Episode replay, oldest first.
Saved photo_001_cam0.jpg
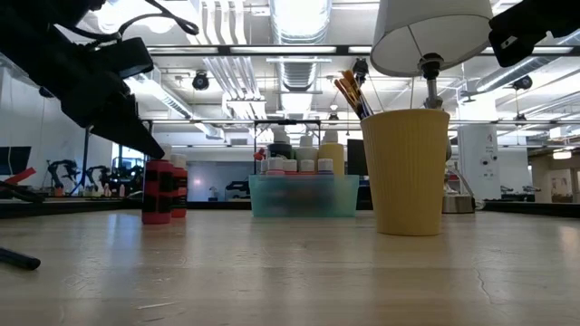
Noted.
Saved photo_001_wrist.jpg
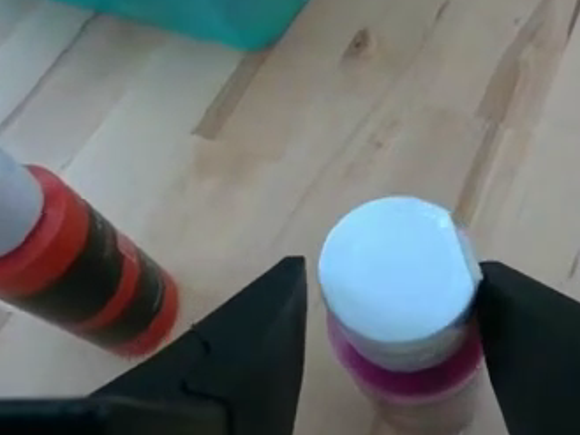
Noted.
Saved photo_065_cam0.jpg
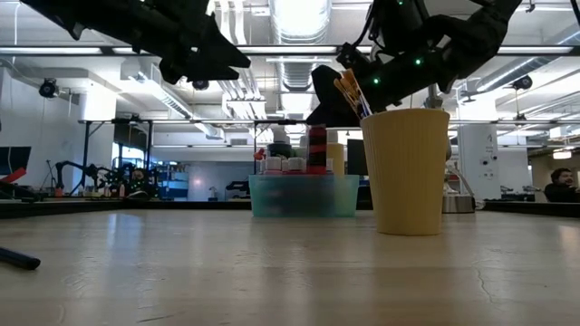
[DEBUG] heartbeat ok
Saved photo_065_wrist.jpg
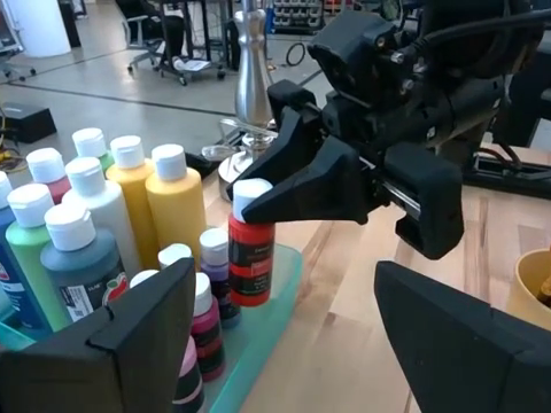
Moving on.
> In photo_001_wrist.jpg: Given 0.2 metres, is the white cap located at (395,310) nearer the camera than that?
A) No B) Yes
B)
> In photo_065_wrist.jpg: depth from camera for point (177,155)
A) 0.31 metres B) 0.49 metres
A)
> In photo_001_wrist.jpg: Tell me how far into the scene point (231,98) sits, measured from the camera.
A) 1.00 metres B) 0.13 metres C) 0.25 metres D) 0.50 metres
C)
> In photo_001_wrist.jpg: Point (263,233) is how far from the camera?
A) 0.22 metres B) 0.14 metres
A)
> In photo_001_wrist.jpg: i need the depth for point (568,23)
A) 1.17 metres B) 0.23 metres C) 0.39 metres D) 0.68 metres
B)
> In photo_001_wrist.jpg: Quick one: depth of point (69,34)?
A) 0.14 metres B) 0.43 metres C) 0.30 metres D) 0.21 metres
C)
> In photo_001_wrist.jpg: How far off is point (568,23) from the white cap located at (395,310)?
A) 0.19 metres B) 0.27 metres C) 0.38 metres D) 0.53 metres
A)
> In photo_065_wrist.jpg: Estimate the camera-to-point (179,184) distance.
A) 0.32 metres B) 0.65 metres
A)
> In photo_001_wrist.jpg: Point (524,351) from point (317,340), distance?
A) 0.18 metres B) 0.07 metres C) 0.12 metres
C)
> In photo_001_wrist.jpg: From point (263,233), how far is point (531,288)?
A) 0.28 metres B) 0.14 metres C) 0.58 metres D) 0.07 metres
B)
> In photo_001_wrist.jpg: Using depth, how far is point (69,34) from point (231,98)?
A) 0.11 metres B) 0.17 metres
A)
